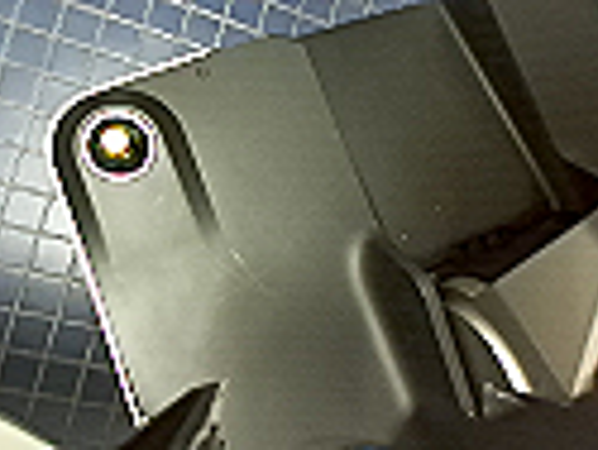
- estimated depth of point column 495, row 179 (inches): 16.6
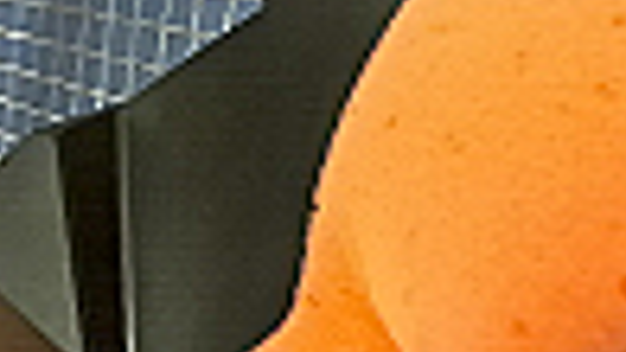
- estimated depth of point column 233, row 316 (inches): 12.8
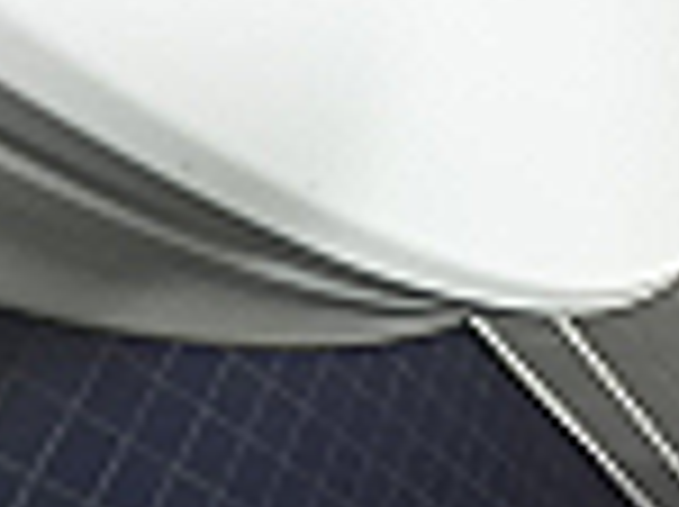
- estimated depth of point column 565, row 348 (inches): 38.7
